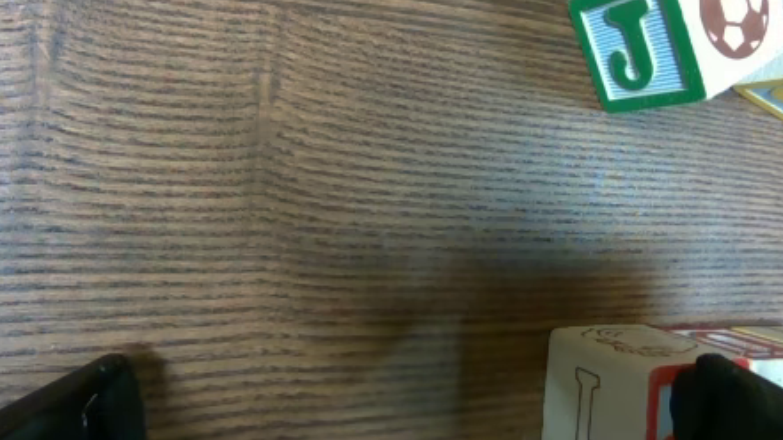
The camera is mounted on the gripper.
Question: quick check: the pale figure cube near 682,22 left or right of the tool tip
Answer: Right.

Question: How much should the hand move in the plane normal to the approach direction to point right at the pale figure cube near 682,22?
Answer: Right: 5.3 cm, up: 5.1 cm.

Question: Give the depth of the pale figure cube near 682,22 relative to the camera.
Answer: 11.2 cm.

